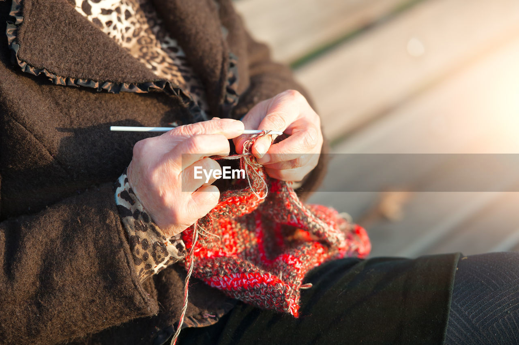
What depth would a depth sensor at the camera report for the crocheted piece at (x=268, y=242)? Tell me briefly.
Around 480 millimeters.
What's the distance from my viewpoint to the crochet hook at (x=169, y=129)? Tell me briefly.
Estimated at 419 millimeters.
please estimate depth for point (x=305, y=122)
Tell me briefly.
Estimated at 446 millimeters.
